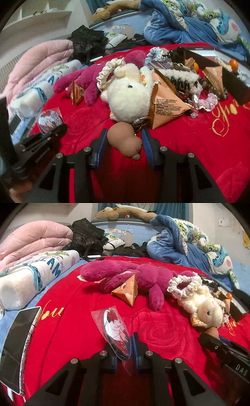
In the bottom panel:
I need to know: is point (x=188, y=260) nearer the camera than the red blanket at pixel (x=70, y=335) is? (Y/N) N
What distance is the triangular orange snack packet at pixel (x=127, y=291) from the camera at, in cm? The depth is 16.5 cm.
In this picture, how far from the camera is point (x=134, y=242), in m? 1.034 m, roughly.
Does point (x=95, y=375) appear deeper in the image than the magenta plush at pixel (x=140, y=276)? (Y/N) N
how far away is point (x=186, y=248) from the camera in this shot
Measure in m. Point (x=186, y=248) sits about 0.651 m away.
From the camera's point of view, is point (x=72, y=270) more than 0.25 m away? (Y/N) Y
